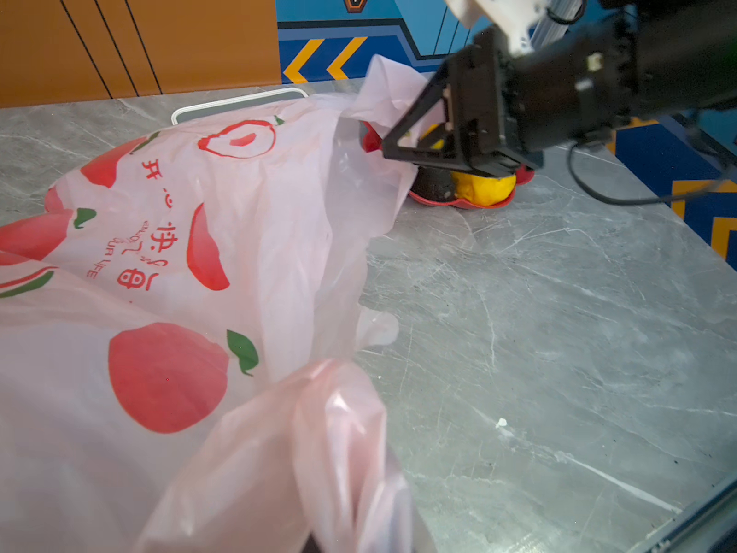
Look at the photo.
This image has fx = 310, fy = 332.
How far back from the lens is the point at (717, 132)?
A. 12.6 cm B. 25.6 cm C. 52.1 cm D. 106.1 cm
C
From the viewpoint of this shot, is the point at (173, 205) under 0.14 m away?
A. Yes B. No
B
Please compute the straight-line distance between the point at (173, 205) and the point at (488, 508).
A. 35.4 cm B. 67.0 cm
A
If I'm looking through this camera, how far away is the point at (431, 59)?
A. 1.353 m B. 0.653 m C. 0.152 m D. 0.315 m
B
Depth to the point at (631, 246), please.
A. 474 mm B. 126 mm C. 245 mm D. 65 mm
A
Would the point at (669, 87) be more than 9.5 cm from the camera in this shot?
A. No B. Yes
B
